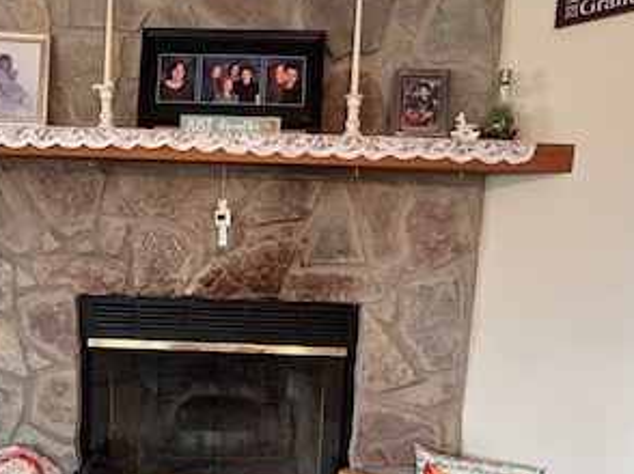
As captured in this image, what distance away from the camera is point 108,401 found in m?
1.85

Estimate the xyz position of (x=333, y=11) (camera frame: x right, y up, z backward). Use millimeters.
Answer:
(29, 668, -1885)

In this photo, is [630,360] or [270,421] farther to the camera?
[270,421]

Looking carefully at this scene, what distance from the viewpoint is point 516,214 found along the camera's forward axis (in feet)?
6.13

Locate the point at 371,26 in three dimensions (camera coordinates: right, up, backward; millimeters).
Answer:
(147, 620, -1891)

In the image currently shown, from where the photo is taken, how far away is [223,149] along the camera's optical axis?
1.57m

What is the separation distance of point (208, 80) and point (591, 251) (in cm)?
121

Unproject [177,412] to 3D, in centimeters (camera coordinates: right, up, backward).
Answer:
(-51, -64, -194)

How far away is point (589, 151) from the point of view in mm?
1741

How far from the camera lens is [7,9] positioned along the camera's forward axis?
5.82 feet

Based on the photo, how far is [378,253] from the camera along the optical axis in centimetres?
189

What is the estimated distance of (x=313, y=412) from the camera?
76.9 inches

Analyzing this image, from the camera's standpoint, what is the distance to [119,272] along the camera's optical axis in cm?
181

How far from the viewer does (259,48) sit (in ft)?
5.95

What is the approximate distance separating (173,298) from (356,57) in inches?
35.7

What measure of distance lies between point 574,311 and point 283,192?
924 mm

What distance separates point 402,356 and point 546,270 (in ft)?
1.64

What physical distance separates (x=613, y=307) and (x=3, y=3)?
2003 millimetres

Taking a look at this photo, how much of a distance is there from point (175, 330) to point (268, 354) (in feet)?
1.06
